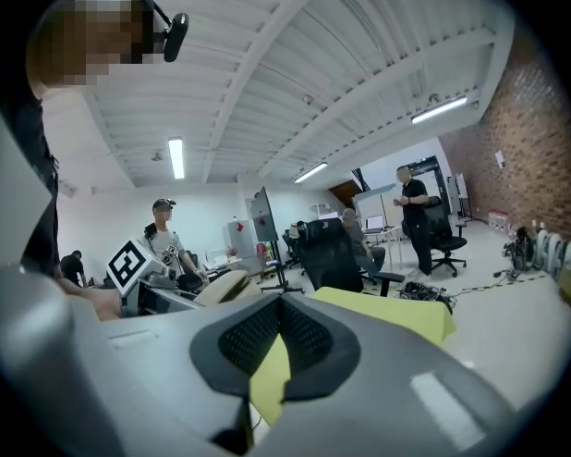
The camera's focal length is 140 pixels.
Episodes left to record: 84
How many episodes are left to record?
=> 84 episodes
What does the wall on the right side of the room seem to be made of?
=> It seems to be made of brick.
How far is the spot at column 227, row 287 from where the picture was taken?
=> 0.18 meters.
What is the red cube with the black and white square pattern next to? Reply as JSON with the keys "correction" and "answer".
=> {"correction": "The cube with the black and white square pattern is not red; it is white and black.", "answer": "It is next to a person's hand on the left side."}
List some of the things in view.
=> People, office chairs, ceiling lights, a patterned cube, cables
